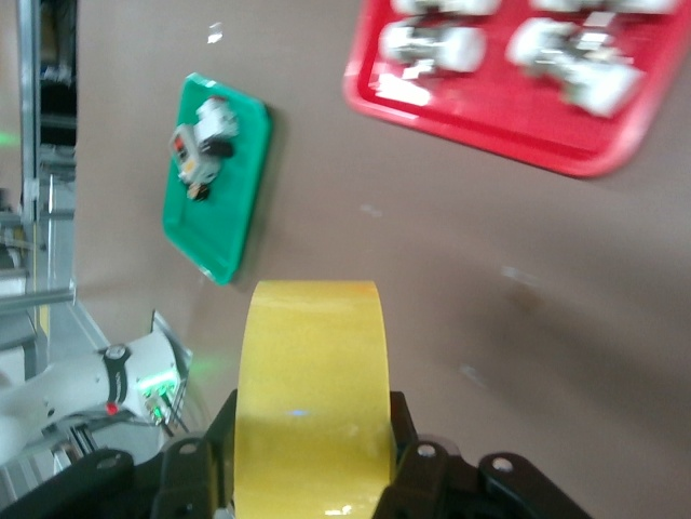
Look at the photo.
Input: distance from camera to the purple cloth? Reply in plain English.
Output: There isn't a purple cloth in this view.
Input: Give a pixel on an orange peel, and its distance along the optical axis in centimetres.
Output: No orange peel in view, so I can't say.
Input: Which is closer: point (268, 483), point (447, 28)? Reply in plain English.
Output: Should be point (268, 483).
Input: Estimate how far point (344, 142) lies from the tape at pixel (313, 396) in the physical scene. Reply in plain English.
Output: ~50.6 centimetres
